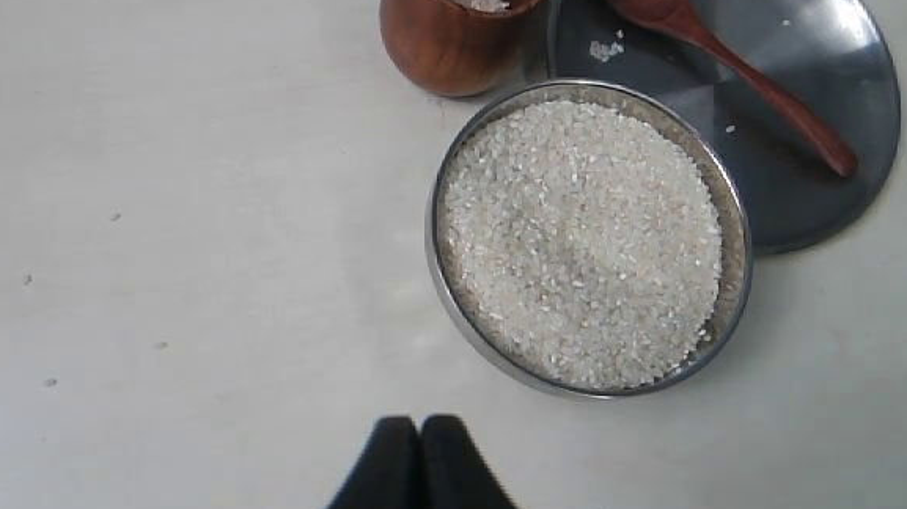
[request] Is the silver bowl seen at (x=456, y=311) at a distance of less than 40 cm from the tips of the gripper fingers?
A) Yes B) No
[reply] A) Yes
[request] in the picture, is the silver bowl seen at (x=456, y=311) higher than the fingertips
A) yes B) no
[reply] A) yes
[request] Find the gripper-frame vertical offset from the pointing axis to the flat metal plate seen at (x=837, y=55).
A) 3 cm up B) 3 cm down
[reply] A) 3 cm up
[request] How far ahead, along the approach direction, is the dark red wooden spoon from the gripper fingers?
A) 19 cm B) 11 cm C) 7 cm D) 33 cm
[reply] D) 33 cm
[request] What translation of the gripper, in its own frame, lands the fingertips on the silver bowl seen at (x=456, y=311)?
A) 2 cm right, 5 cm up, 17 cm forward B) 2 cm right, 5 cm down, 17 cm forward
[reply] B) 2 cm right, 5 cm down, 17 cm forward
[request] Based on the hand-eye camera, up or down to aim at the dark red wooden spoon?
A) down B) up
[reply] B) up
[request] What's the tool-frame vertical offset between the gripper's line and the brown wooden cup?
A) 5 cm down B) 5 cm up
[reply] B) 5 cm up
